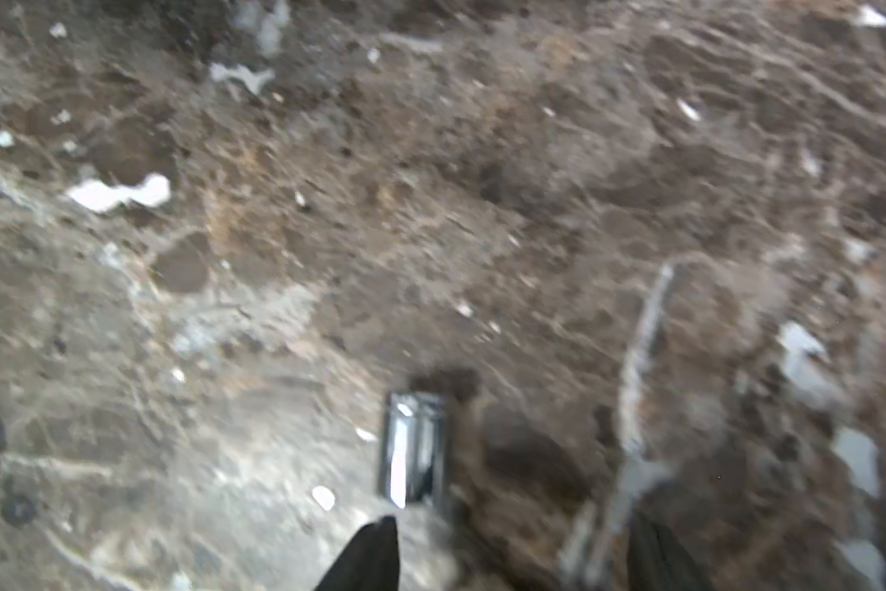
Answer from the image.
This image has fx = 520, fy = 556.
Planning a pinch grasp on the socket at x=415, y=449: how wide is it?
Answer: Looks like 1.4 centimeters.
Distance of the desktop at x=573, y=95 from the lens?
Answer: Somewhere near 13.3 centimeters.
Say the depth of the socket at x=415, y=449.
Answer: It's about 10.7 centimeters away.
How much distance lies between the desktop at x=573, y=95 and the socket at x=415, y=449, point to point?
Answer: 8.8 centimeters or so.
